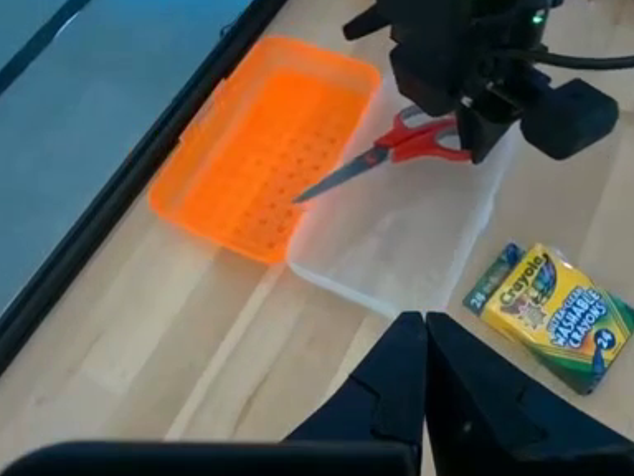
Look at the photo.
Between the red-handled scissors at (420, 133) and the yellow-green crayon box at (537, 299), the distance is 16.9 cm.
Tip to tip, the yellow-green crayon box measures about 11.7 cm.
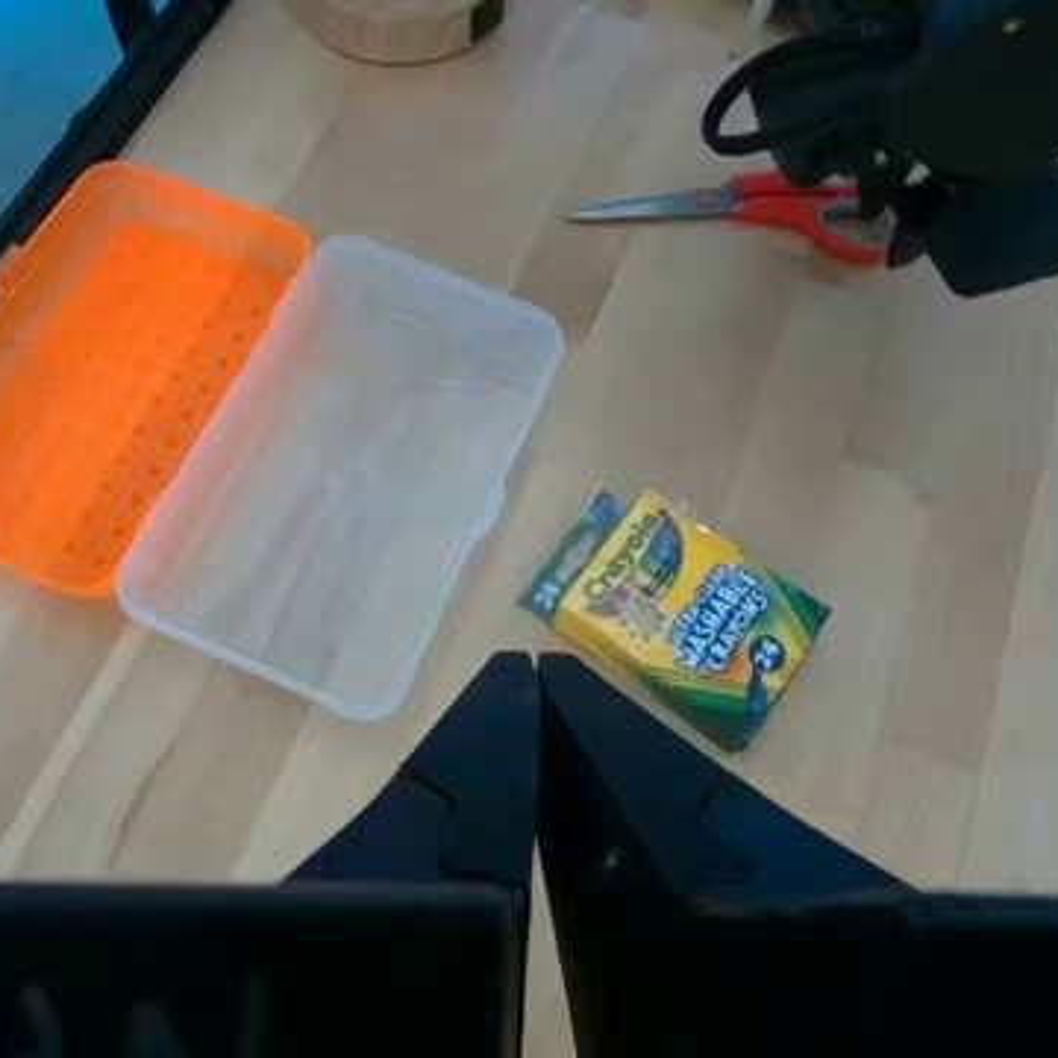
Between the red-handled scissors at (753, 201) and the yellow-green crayon box at (650, 589), the distance is 25.6 cm.
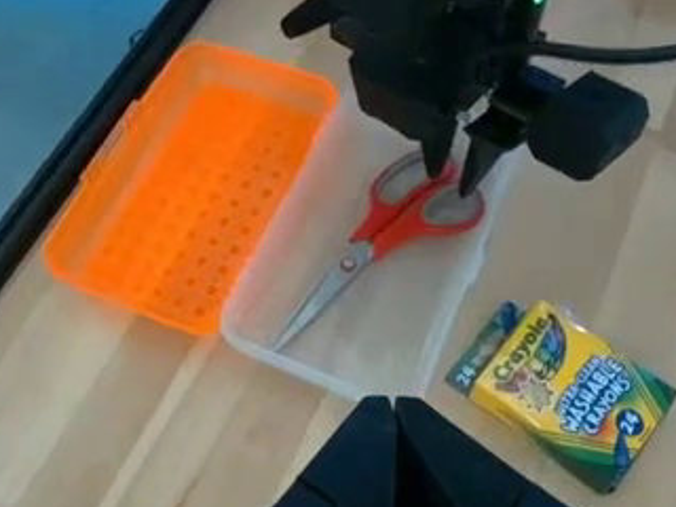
Between the red-handled scissors at (419, 210) and the yellow-green crayon box at (541, 372), the distance is 14.5 cm.
